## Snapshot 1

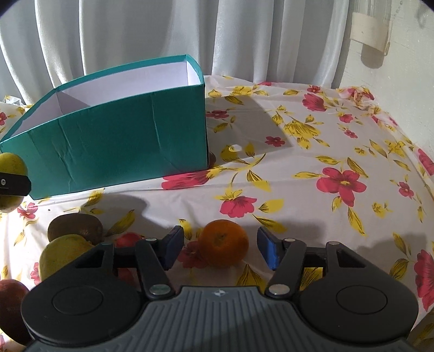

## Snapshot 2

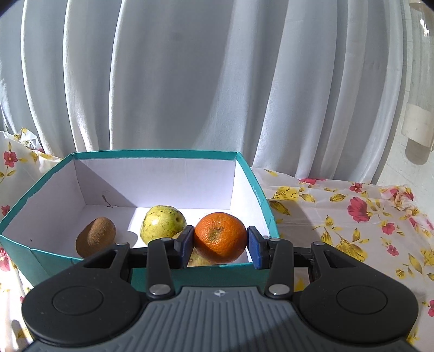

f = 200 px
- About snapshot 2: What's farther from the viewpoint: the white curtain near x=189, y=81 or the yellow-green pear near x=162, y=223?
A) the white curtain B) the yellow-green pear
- A)
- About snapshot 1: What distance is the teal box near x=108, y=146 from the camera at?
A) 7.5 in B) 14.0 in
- A)
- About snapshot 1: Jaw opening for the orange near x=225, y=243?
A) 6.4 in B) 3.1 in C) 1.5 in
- C)
